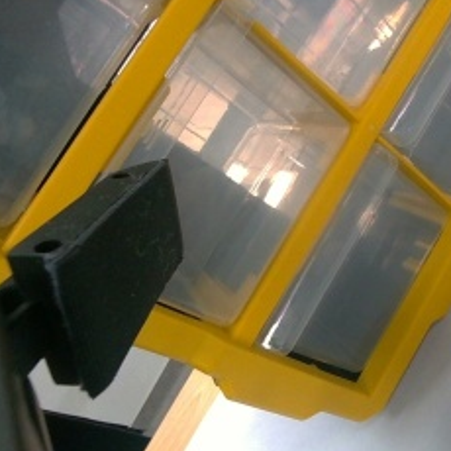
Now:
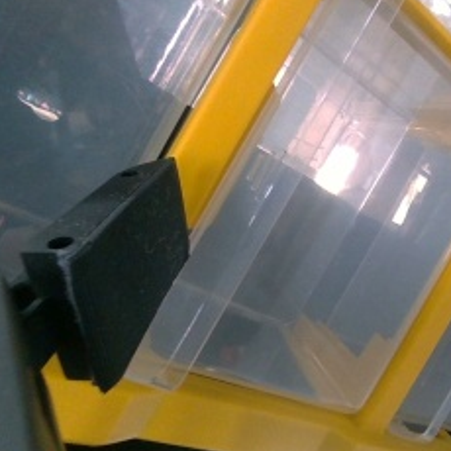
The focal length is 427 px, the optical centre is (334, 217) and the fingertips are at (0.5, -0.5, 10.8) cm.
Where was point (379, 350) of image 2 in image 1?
[248, 283]
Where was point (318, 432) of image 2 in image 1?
[199, 335]
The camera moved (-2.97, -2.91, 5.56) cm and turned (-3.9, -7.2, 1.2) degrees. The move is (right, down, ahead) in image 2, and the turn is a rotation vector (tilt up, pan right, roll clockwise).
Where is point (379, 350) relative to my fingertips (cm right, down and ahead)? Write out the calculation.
Same point in image 1: (248, 283)
Lens distortion: small
Without the rotation = (248, 283) rotated by (3.9, 7.2, -1.2) degrees = (304, 254)
Shift in y = 254 - 350 = -96 px
Pixels from centre = 254 - 217 = 37 px
Depth = (focal length * move down - pixels from centre * move ahead) / shift = (427 * (-2.91) - 37 * 5.56) / (-96) = (-1242.57 - 205.72) / (-96) = -1448.29 / (-96) = 15.1 cm
Right of the camera = (x - centre x) * depth / focal length = (379 - 334) * 15.1 / 427 = 1.6 cm
Down from the camera = (y - centre y) * depth / focal length = (350 - 217) * 15.1 / 427 = 4.7 cm
Offset = (right, down, depth) - fingertips = (1.6, 4.7, 15.1) - (0.5, -0.5, 10.8) = (1.1, 5.2, 4.3) cm
Between the fingers? no
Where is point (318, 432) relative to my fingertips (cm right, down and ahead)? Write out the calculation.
Same point in image 1: (199, 335)
Lens distortion: small
Without the rotation = (199, 335) rotated by (3.9, 7.2, -1.2) degrees = (260, 303)
Shift in y = 303 - 432 = -129 px
Pixels from centre = 303 - 217 = 86 px
Depth = (focal length * move down - pixels from centre * move ahead) / shift = (427 * (-2.91) - 86 * 5.56) / (-129) = (-1242.57 - 478.16) / (-129) = -1720.73 / (-129) = 13.3 cm
Right of the camera = (x - centre x) * depth / focal length = (318 - 334) * 13.3 / 427 = -0.5 cm
Down from the camera = (y - centre y) * depth / focal length = (432 - 217) * 13.3 / 427 = 6.7 cm
Offset = (right, down, depth) - fingertips = (-0.5, 6.7, 13.3) - (0.5, -0.5, 10.8) = (-1.0, 7.2, 2.5) cm
Between the fingers? no
